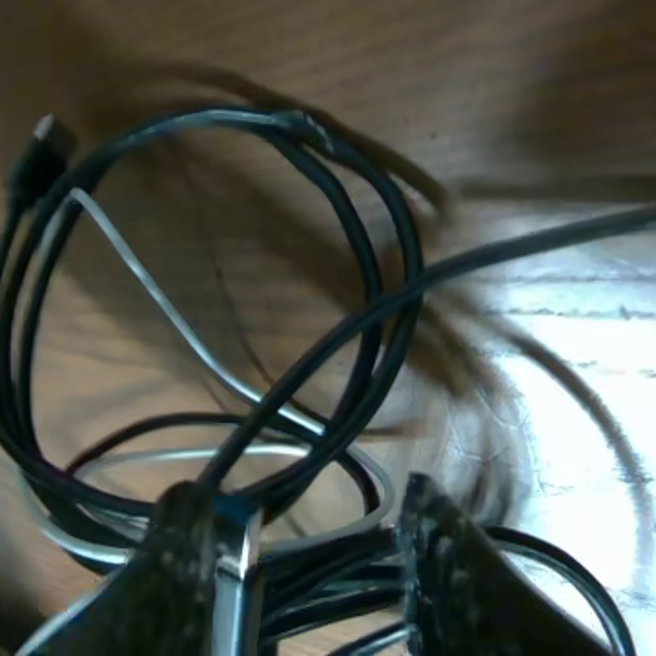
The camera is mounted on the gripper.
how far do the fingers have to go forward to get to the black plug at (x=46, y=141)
about 0.133m
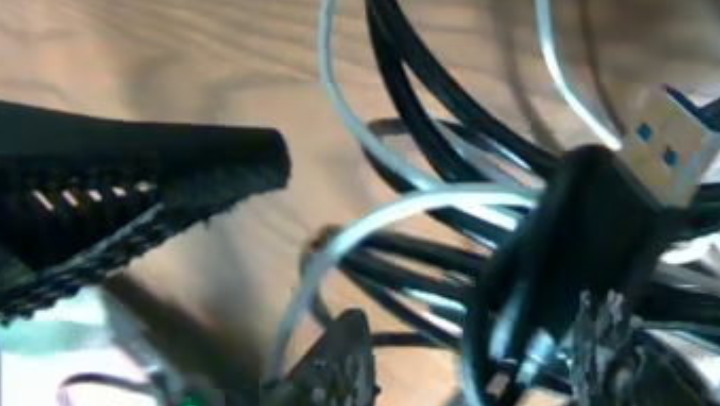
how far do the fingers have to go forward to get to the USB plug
about 0.016m
